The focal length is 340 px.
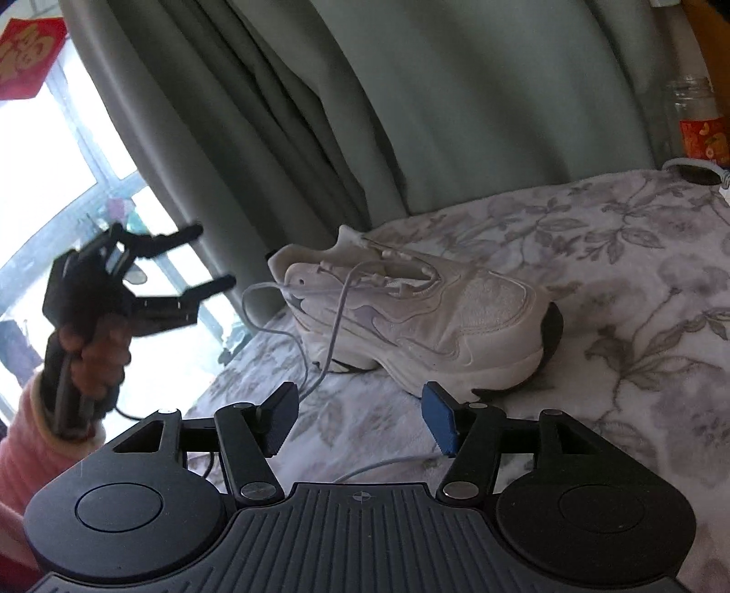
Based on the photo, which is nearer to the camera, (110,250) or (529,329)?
(529,329)

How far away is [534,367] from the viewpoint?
0.536 ft

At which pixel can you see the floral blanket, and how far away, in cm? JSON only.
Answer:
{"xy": [638, 283], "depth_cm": 18.3}

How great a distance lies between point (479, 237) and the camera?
37.5 cm

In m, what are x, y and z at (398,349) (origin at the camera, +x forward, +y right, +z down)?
(0.213, 0.022, 0.025)

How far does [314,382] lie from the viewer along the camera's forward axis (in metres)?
0.318

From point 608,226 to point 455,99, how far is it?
0.802ft

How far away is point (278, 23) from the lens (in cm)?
37.3

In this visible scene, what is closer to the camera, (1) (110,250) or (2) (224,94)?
(1) (110,250)

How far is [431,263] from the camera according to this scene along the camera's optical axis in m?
0.231

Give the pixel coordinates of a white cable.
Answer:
(684, 161)

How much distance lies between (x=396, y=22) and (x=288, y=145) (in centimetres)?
30.3

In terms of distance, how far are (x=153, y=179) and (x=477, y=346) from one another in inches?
21.09

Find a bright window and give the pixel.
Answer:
(68,173)

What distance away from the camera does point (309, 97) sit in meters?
0.522

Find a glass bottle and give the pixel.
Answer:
(693, 118)

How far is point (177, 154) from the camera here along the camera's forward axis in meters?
0.427

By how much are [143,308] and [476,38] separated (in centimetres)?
46.2

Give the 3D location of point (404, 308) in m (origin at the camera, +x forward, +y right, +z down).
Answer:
(0.205, 0.024, -0.001)

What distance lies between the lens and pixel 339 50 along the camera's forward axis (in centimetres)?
39.7

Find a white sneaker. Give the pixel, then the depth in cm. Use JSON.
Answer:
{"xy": [424, 314], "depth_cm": 19.8}
